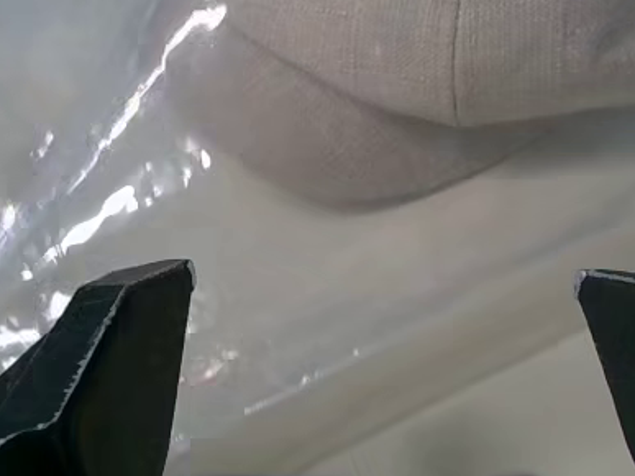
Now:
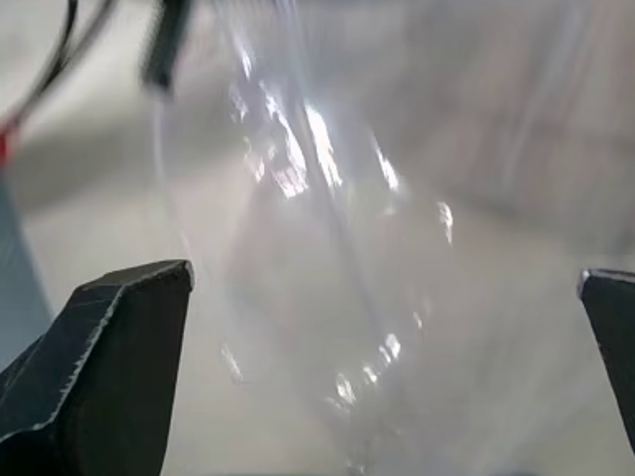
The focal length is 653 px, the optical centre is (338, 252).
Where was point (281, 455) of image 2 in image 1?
hidden
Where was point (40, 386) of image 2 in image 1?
on the gripper
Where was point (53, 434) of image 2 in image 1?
on the gripper
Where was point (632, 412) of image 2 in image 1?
on the gripper
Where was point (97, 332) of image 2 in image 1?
on the gripper
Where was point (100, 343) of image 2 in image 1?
on the gripper
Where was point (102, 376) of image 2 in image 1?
on the gripper
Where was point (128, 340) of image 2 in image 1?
on the gripper
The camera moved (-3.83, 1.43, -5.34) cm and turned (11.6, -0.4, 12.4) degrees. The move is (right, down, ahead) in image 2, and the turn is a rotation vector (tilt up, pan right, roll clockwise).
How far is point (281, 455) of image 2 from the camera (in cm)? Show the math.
Same point in image 1: hidden, so can't triangulate
Depth by eye ≈ 23.0 cm
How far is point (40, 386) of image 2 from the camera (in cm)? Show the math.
Same point in image 1: it moves with the camera, so can't triangulate
Depth by eye ≈ 6.1 cm
